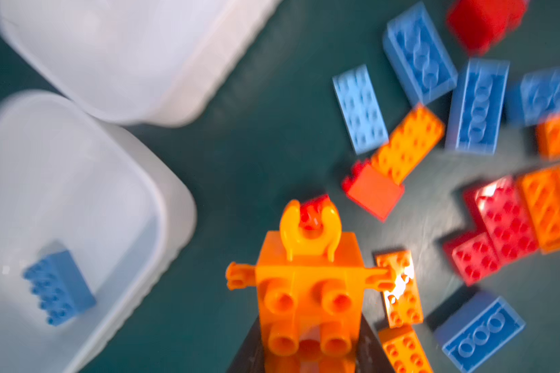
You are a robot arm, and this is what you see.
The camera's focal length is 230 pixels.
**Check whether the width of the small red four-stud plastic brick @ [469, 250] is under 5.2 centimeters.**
Yes.

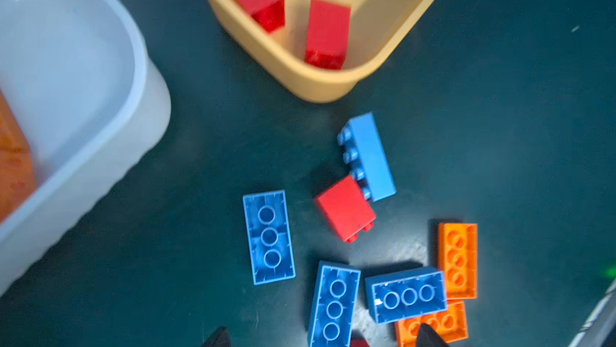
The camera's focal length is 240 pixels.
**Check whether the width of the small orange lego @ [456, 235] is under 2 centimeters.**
No.

